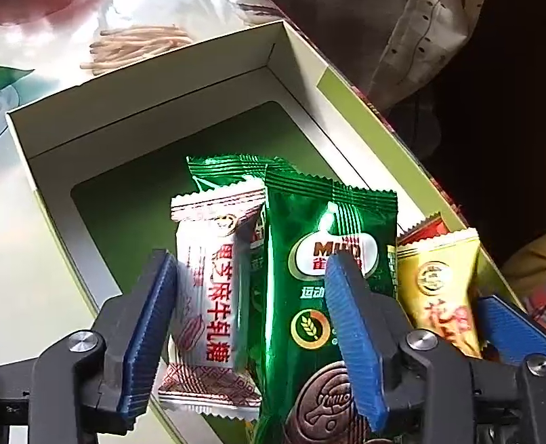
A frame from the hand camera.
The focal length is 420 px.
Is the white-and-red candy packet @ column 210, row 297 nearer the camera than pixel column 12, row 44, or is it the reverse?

the white-and-red candy packet @ column 210, row 297

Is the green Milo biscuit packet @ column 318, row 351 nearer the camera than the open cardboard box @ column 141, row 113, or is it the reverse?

the green Milo biscuit packet

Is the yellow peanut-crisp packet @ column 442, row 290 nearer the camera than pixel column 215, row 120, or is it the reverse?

the yellow peanut-crisp packet @ column 442, row 290

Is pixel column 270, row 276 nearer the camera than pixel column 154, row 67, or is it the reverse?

pixel column 270, row 276

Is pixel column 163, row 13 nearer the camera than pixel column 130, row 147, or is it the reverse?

pixel column 130, row 147

